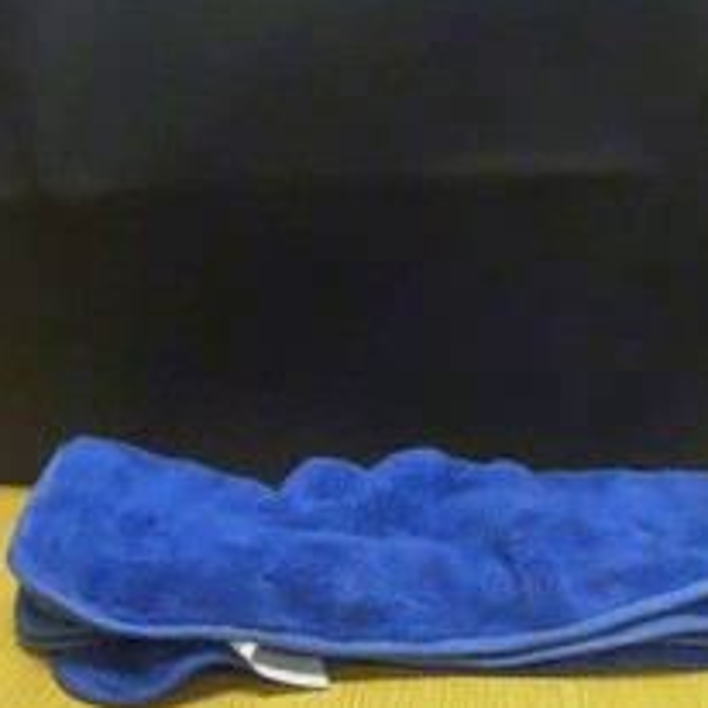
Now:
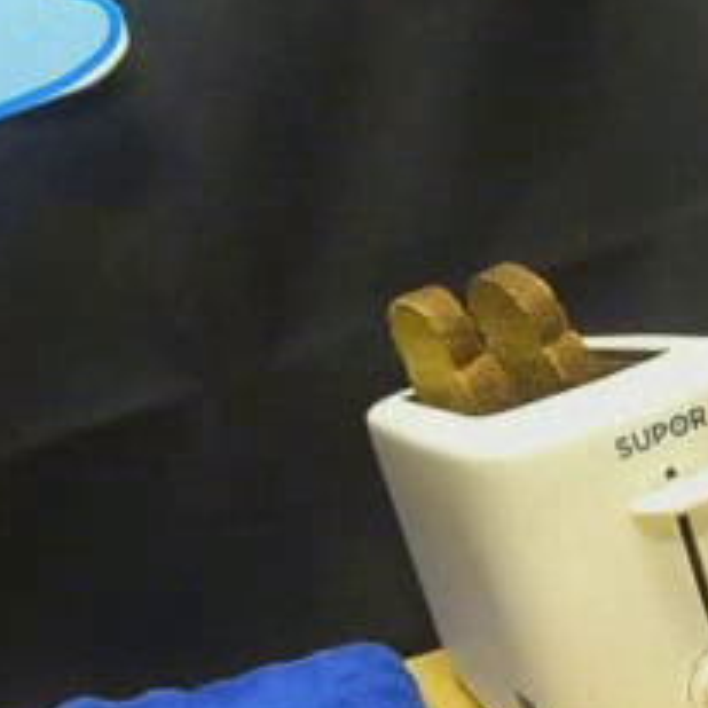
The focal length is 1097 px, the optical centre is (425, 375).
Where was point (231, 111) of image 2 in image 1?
out of view
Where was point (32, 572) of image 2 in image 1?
[409, 312]
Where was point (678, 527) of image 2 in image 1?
out of view
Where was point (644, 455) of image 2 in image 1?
out of view
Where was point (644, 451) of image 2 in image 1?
out of view
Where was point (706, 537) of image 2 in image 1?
out of view
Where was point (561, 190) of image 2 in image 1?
out of view
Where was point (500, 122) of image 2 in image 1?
out of view
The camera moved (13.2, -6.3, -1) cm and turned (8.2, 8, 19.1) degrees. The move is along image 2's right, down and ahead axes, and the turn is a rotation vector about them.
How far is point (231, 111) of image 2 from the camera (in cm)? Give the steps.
Match in image 1: out of view, so can't triangulate
Depth ≈ 57.6 cm
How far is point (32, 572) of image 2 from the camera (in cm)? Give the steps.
Match in image 1: (409, 312)
Lens distortion: too large to triangulate
Depth ≈ 56.7 cm
